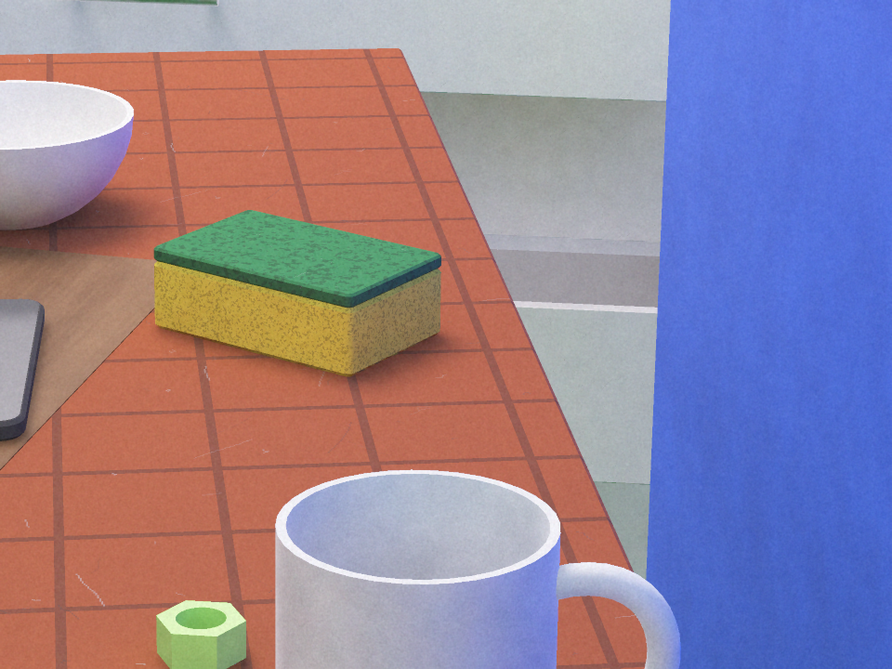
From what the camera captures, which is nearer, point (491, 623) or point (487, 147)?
point (491, 623)

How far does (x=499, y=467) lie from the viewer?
115.1cm

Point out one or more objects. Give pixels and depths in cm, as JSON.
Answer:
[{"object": "sponge", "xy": [297, 292], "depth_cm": 123.9}]

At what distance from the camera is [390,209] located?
145.2cm

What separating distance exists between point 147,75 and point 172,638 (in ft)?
2.421

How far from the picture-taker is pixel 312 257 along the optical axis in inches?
49.91

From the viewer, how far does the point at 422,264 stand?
49.76 inches

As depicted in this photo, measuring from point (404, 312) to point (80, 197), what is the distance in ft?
0.700

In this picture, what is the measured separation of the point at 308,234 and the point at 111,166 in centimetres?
14.9

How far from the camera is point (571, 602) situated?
1.038 metres

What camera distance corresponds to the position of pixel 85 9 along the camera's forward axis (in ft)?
7.344

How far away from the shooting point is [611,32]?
86.94 inches

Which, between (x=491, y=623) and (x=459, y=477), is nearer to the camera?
(x=491, y=623)

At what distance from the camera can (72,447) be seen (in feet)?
3.815

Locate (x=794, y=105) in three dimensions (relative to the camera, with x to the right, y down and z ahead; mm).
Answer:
(169, -111, 1471)

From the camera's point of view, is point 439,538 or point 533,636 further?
point 439,538

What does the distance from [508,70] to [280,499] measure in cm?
114.0

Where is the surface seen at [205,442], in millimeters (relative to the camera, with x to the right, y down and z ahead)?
(-92, 42, 1169)
